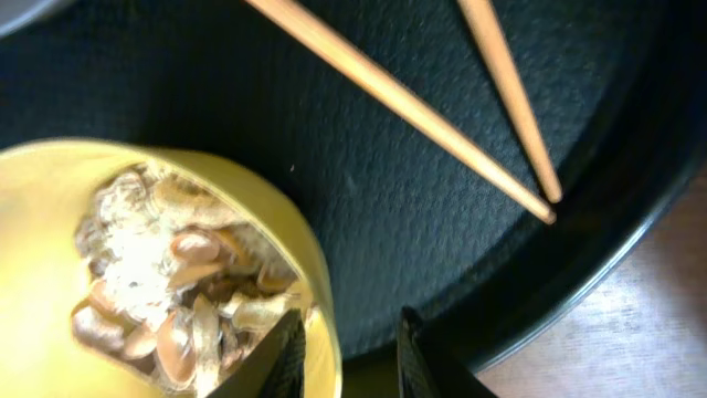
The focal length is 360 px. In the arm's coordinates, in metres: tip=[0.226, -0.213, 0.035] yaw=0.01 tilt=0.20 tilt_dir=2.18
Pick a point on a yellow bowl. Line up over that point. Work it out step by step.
Yellow bowl: at (33, 282)
Where the gripper would land: (364, 255)
Gap right in the picture ~ -0.113 m
Gap up in the picture ~ -0.006 m
Picture right, in the arm's axes = (cos(yaw), sin(yaw)) = (cos(0.01), sin(0.01)) = (1.000, 0.010)
Picture up, in the arm's axes = (-sin(yaw), cos(yaw)) = (-0.010, 1.000)
Move = gap right * picture right + gap up * picture up = -0.113 * (1.000, 0.010) + (-0.006) * (-0.010, 1.000) = (-0.113, -0.007) m
Goal = tip + move = (0.226, -0.213) + (-0.113, -0.007) = (0.113, -0.220) m
Distance to move = sqrt((-0.113)**2 + (-0.007)**2) = 0.113 m
Lined up before the move (within 0.02 m)? 0.113 >= 0.02, so no
